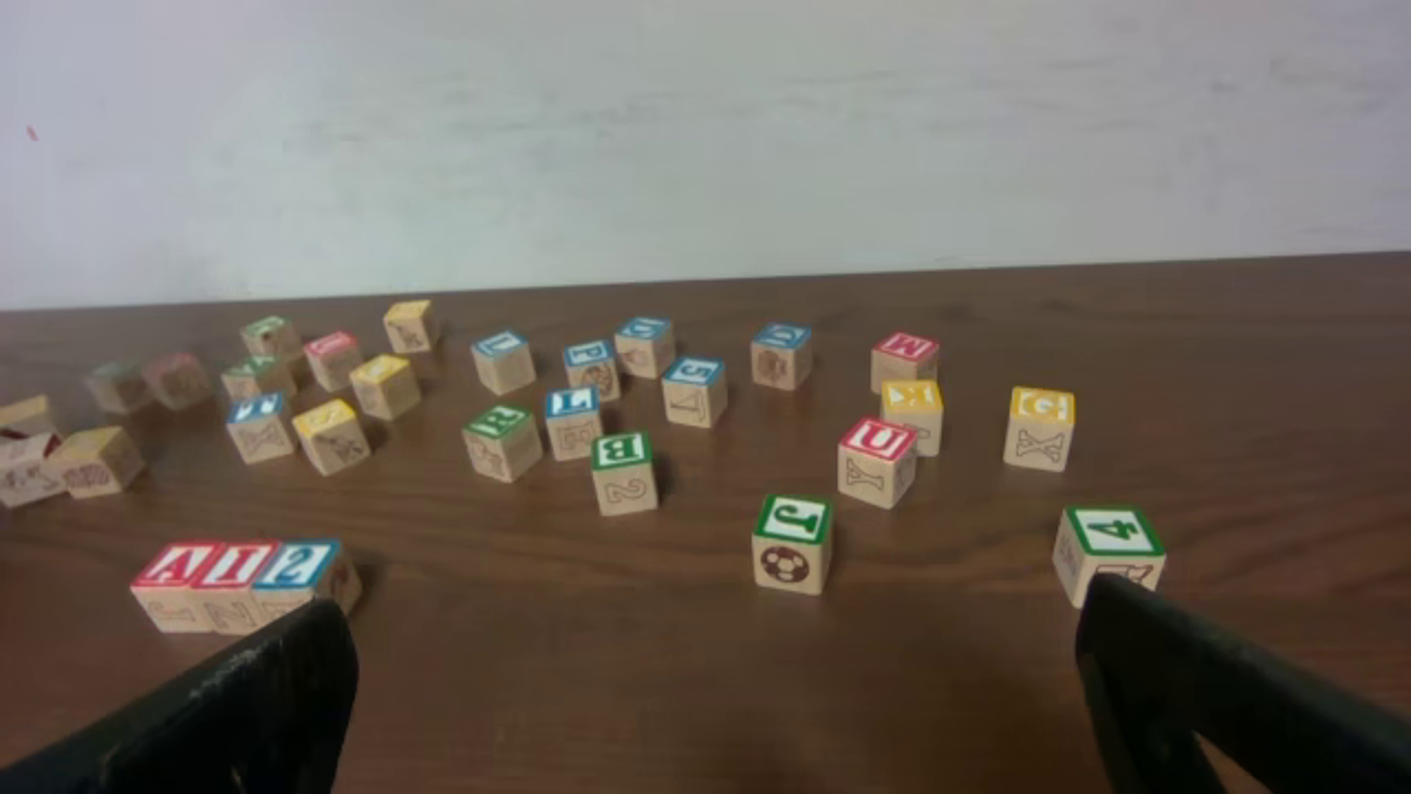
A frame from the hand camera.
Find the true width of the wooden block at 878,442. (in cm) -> Somewhere near 3.9 cm.
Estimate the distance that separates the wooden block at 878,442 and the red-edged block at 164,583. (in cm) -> My estimate is 33.6 cm.
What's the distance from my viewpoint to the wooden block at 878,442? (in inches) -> It's about 14.0 in away.
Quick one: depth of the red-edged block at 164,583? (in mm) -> Depth: 316 mm.
